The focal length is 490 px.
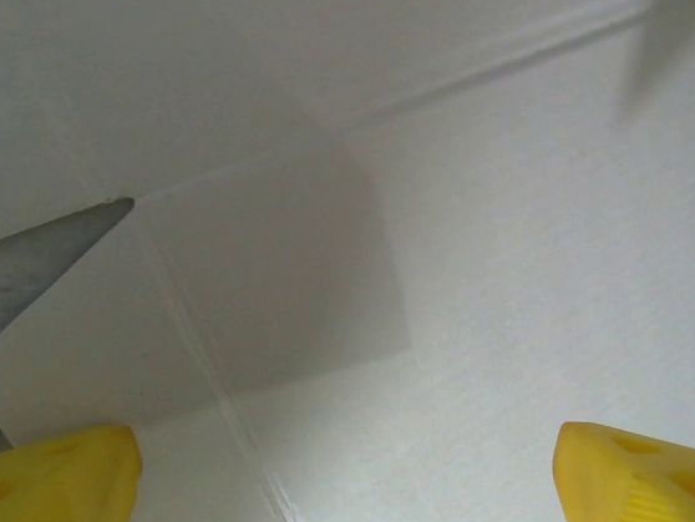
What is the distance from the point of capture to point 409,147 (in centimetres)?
10.6

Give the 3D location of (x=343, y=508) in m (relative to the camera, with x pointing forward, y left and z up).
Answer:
(0.117, 0.001, -0.060)

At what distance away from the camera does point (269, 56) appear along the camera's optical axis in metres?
0.092

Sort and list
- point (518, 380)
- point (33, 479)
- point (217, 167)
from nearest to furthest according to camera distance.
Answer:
point (33, 479) < point (217, 167) < point (518, 380)

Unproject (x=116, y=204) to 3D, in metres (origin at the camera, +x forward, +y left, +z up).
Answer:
(0.087, 0.042, 0.010)

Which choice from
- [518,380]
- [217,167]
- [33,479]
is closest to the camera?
[33,479]

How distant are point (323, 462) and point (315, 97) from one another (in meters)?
0.081

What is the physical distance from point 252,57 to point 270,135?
14 mm

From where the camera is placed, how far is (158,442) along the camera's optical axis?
0.320 feet

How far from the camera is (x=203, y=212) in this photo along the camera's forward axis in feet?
0.305

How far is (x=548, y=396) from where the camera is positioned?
0.136m

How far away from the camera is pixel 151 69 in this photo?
85 millimetres

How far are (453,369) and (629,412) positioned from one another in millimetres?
69

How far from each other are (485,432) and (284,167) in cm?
8.7

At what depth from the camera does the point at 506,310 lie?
0.409ft

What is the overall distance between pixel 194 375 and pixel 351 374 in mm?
35

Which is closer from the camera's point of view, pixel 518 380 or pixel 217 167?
pixel 217 167

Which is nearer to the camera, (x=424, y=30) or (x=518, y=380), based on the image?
(x=424, y=30)

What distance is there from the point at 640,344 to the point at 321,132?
0.380ft

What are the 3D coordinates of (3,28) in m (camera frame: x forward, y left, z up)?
(0.076, 0.055, 0.037)

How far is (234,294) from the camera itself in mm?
98

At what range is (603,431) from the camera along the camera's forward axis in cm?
8.3
